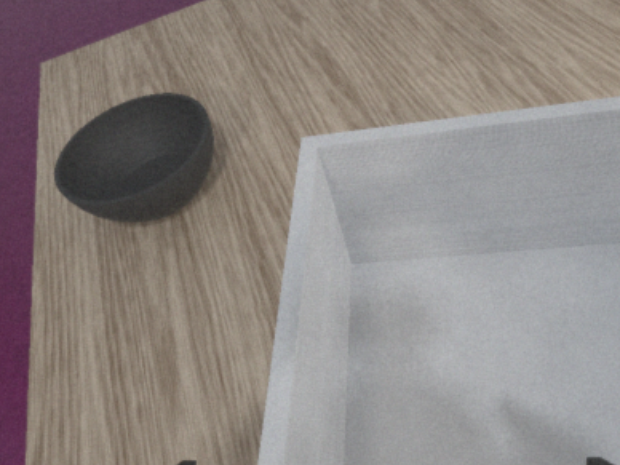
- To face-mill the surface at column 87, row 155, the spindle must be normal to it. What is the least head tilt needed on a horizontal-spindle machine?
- 19°
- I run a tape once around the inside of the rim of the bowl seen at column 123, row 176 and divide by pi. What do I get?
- 117 millimetres
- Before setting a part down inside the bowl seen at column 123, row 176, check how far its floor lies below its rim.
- 43 millimetres
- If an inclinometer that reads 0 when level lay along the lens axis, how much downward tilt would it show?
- 47°
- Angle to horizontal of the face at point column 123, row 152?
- 54°
